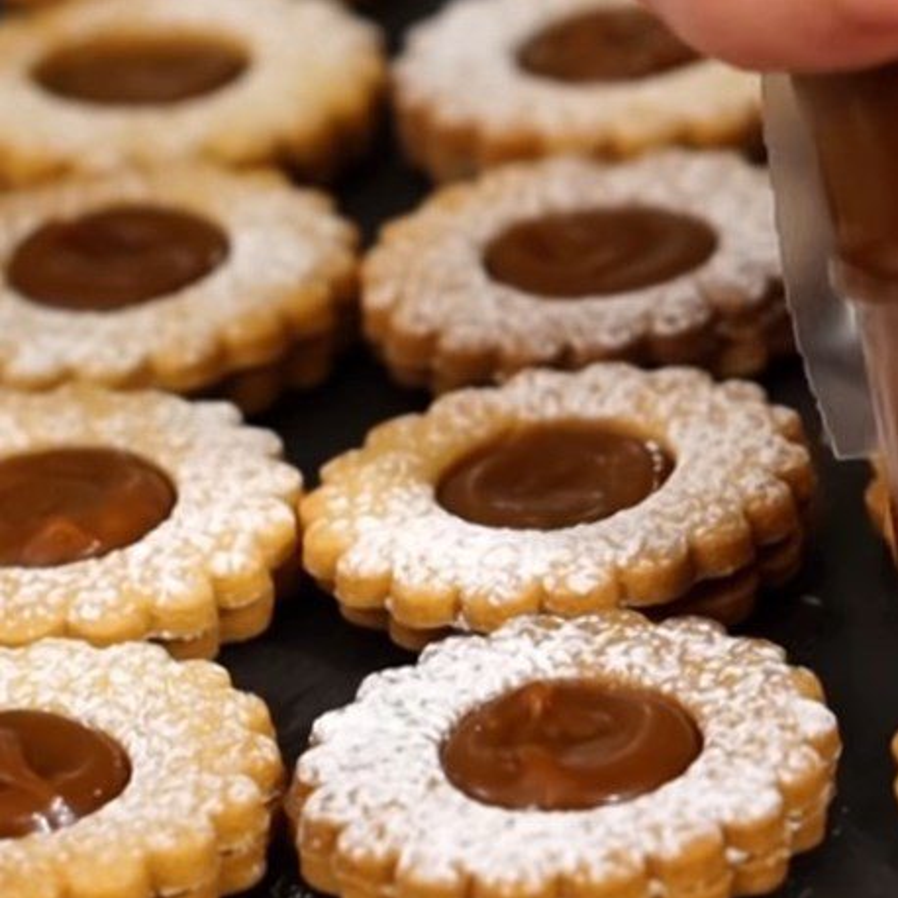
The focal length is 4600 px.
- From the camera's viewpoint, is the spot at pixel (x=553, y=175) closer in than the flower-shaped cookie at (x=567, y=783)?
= No
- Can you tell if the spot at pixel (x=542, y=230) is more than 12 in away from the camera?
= Yes
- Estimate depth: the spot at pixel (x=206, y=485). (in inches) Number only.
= 23.4
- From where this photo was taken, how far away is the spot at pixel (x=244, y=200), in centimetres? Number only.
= 67.2
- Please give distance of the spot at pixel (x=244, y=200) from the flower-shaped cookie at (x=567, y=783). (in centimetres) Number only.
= 17.9
